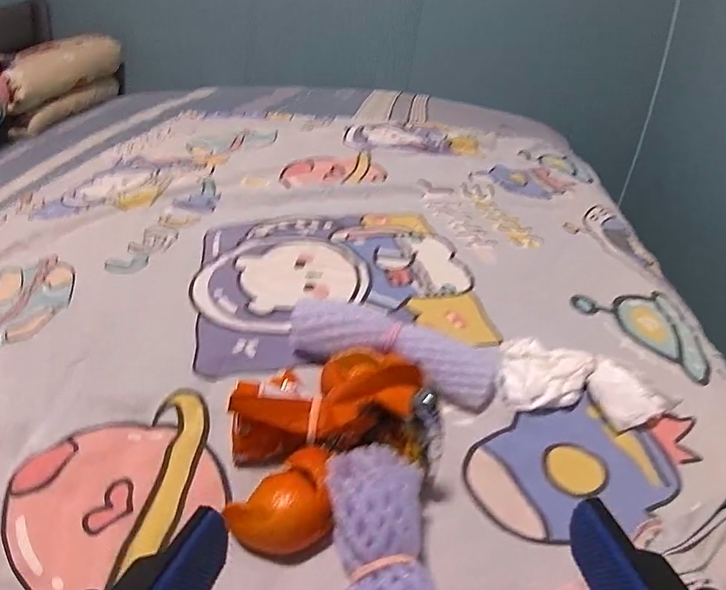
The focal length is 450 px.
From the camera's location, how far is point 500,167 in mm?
760

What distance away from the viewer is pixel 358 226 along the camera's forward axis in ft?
1.69

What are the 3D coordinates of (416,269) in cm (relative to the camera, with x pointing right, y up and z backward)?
(5.2, 2.5, -44.2)

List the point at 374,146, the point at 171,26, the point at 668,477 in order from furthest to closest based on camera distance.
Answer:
1. the point at 171,26
2. the point at 374,146
3. the point at 668,477

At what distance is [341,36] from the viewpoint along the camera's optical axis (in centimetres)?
143.5

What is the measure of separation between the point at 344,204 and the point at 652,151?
129.7cm

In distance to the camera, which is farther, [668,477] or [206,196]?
[206,196]

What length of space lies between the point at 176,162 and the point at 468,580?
74.7 centimetres

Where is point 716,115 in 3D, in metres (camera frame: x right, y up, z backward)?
(0.921, 0.552, -0.880)

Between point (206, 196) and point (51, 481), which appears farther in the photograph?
point (206, 196)

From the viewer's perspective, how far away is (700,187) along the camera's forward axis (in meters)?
0.96

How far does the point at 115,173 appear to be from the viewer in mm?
689

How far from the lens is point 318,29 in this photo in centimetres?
143.3

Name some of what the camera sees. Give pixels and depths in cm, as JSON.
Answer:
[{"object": "cartoon-print sheet", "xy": [89, 297], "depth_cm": 38.3}, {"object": "orange wrapper", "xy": [324, 407], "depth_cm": 23.9}]

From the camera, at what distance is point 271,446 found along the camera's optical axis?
0.24 metres

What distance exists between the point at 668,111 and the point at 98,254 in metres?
1.59

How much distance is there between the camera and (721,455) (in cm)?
25.8

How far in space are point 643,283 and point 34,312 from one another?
67.6cm
